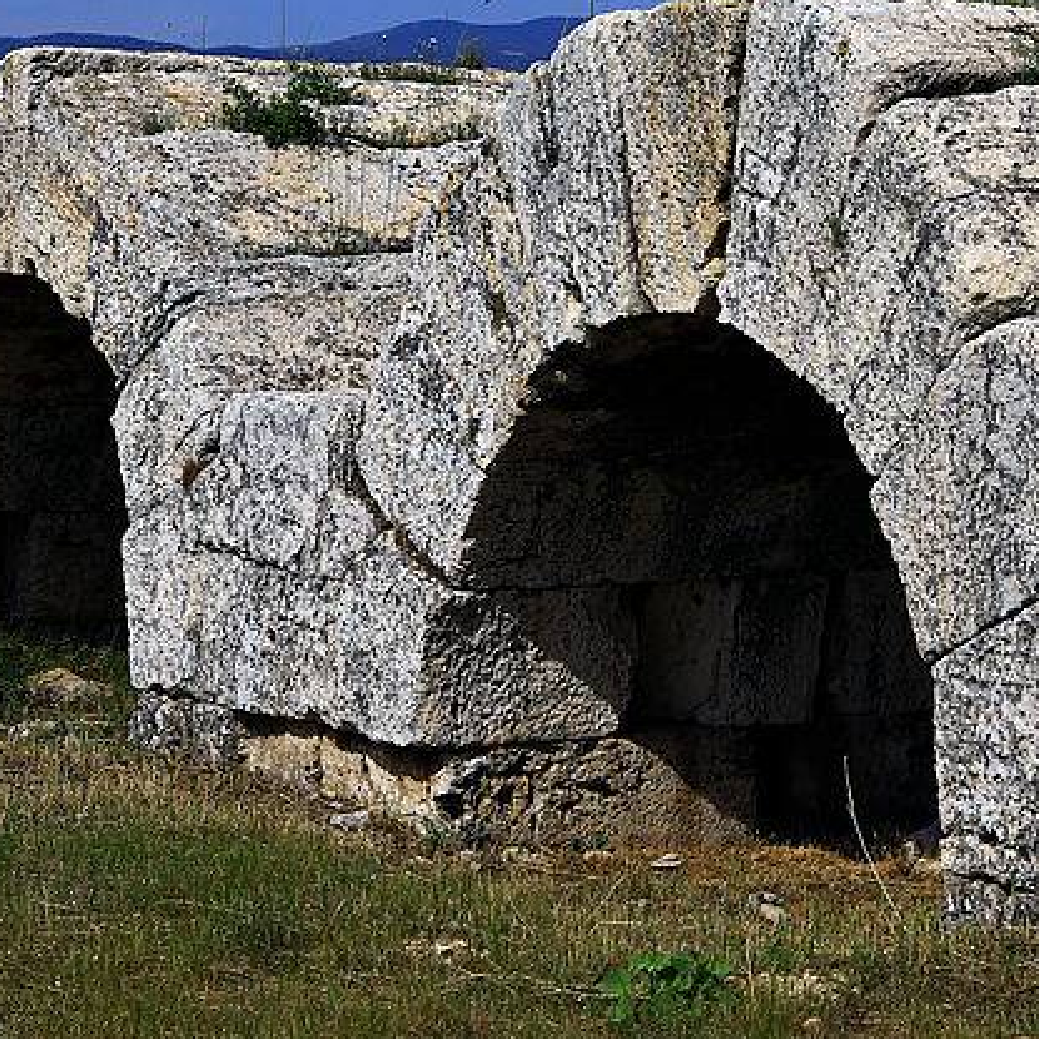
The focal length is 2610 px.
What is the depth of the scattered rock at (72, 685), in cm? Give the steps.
Edge pixels: (28, 688), (104, 688)
True span ≈ 32.2 cm
Apparent span = 104 - 28 = 76 px
Distance = focal length × true span / apparent span = 2610 × 32.2 / 76 = 1105.8 cm
